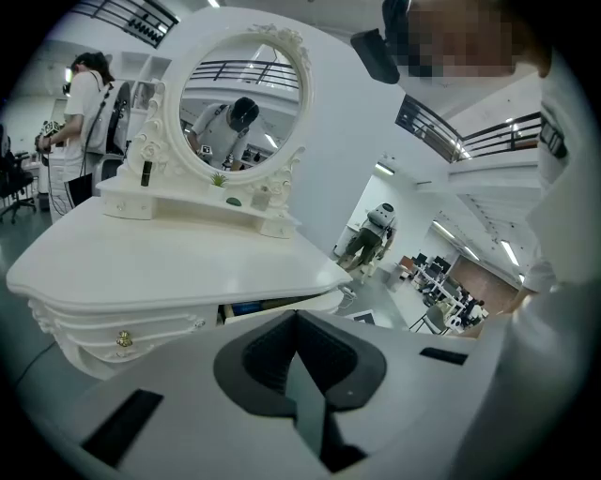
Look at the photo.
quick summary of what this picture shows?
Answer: A fisheye view over a gripper facing a white ornate dressing table with a round mirror, in a bright open workspace with several people around.
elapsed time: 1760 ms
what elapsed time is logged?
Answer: The logged elapsed time is 1760 ms.
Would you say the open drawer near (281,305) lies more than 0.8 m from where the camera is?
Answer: no
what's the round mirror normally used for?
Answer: It's for looking at your own reflection, e.g. when grooming or doing makeup.
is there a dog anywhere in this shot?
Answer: No, no dog.
